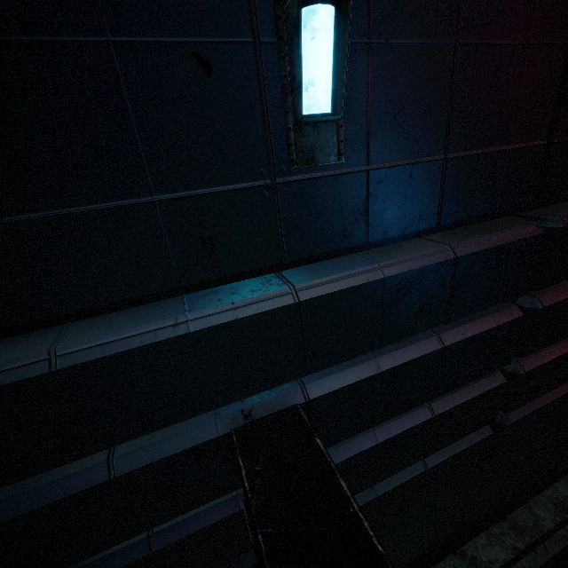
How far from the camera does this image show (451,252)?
2.48m

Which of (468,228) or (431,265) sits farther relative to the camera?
(468,228)

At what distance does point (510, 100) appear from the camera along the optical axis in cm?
238

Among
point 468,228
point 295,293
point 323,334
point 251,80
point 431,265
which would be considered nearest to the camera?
point 251,80

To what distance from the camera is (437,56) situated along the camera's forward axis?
201 centimetres

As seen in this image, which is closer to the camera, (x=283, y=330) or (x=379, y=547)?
(x=379, y=547)

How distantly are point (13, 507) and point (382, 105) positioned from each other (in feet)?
11.9

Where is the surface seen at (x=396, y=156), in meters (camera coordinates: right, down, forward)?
(0.86, -0.97, 2.16)

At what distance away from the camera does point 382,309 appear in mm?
2359

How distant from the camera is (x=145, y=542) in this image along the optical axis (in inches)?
93.0

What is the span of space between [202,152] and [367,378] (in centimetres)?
225

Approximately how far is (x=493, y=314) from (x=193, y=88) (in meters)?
3.49

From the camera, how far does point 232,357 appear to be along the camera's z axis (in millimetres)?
1991

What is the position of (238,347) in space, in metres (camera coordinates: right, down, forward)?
(-0.32, 0.44, 1.98)

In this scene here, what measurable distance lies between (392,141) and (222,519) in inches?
136

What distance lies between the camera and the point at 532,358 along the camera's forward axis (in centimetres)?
375

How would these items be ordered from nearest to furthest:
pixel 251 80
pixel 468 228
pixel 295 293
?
pixel 251 80, pixel 295 293, pixel 468 228

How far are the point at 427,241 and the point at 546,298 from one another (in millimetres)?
1947

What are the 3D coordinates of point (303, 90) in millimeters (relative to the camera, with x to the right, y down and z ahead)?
(116, -1175, 1721)

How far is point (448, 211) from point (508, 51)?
1.23m

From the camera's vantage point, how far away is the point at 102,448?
6.13ft

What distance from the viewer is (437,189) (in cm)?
241

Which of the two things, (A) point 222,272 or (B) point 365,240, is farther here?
(B) point 365,240
